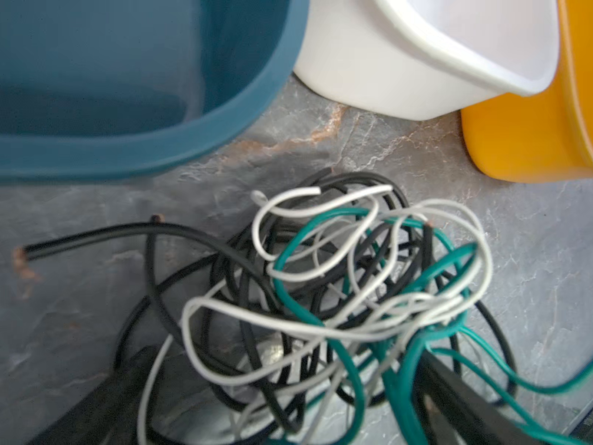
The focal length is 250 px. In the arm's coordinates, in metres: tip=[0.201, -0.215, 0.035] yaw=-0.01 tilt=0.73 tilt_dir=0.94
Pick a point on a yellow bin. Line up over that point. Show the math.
Yellow bin: at (549, 136)
Spot straight below the gripper: (248, 342)
Offset right in the picture ≈ 0.178 m
Offset up in the picture ≈ 0.105 m
Picture right, in the arm's axes = (cos(yaw), sin(yaw)) = (cos(-0.01), sin(-0.01)) = (1.000, -0.010)
Picture up, in the arm's axes = (-sin(yaw), cos(yaw)) = (0.010, 1.000)
Move = offset right × picture right + offset up × picture up = 0.178 × (1.000, -0.010) + 0.105 × (0.010, 1.000) = (0.179, 0.103) m
Goal = tip + move = (0.201, -0.215) + (0.179, 0.103) = (0.380, -0.112) m
Distance to move = √(0.179² + 0.103²) = 0.207 m
Lined up to begin with (within 0.02 m)? 0.207 ≥ 0.02, so no
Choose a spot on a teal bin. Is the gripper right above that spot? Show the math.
Teal bin: at (60, 90)
Spot straight below the gripper: (248, 342)
Offset right in the picture ≈ -0.075 m
Offset up in the picture ≈ 0.092 m
Picture right, in the arm's axes = (cos(yaw), sin(yaw)) = (cos(-0.01), sin(-0.01)) = (1.000, -0.010)
Picture up, in the arm's axes = (-sin(yaw), cos(yaw)) = (0.010, 1.000)
Move = offset right × picture right + offset up × picture up = -0.075 × (1.000, -0.010) + 0.092 × (0.010, 1.000) = (-0.074, 0.093) m
Goal = tip + move = (0.201, -0.215) + (-0.074, 0.093) = (0.127, -0.122) m
Distance to move = √((-0.074)² + 0.093²) = 0.119 m
Lined up (within 0.02 m)? 0.119 ≥ 0.02, so no
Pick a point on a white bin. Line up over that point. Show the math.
White bin: at (411, 59)
Spot straight below the gripper: (248, 342)
Offset right in the picture ≈ 0.042 m
Offset up in the picture ≈ 0.107 m
Picture right, in the arm's axes = (cos(yaw), sin(yaw)) = (cos(-0.01), sin(-0.01)) = (1.000, -0.010)
Picture up, in the arm's axes = (-sin(yaw), cos(yaw)) = (0.010, 1.000)
Move = offset right × picture right + offset up × picture up = 0.042 × (1.000, -0.010) + 0.107 × (0.010, 1.000) = (0.043, 0.107) m
Goal = tip + move = (0.201, -0.215) + (0.043, 0.107) = (0.244, -0.108) m
Distance to move = √(0.043² + 0.107²) = 0.115 m
Lined up to begin with (within 0.02 m)? 0.115 ≥ 0.02, so no
